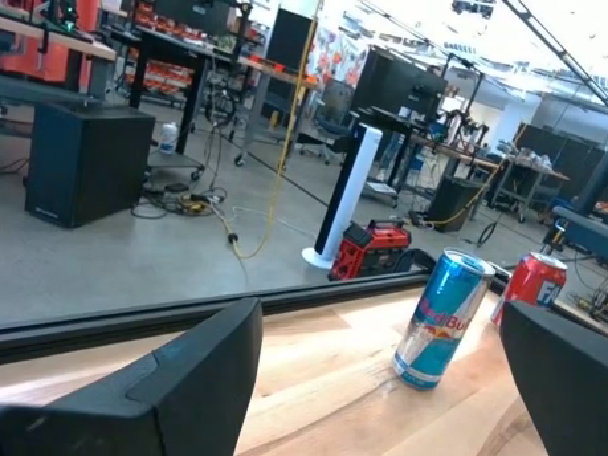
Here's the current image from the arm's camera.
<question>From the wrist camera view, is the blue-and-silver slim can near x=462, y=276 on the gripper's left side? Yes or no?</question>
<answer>no</answer>
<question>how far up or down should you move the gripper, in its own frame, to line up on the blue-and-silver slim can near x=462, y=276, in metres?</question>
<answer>For the arm to point straight at the blue-and-silver slim can near x=462, y=276, its up/down shift in the gripper frame is 0.101m down.</answer>
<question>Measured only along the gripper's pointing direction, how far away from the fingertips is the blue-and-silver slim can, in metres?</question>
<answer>Only counting the approach direction, the blue-and-silver slim can is forward of the fingertip plane by 0.250m.</answer>
